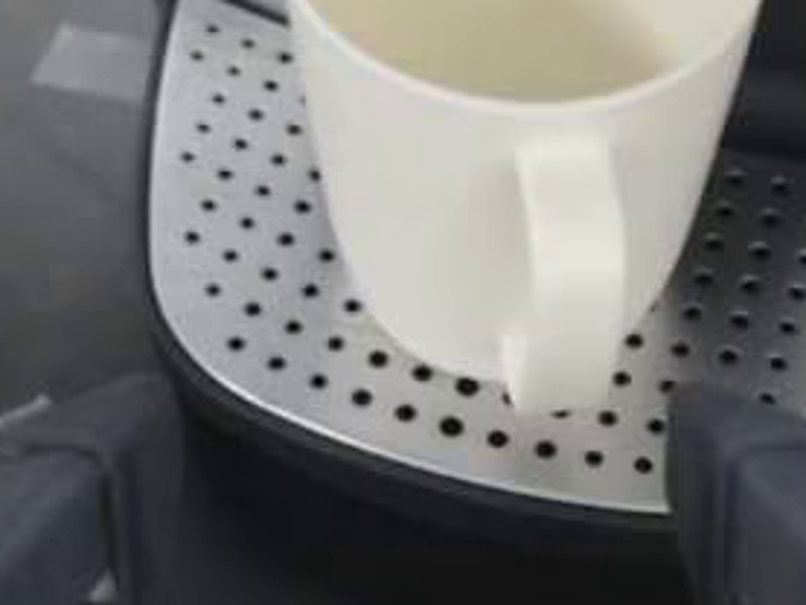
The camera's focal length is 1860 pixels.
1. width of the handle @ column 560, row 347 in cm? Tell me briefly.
About 1.4 cm, judging by the image.
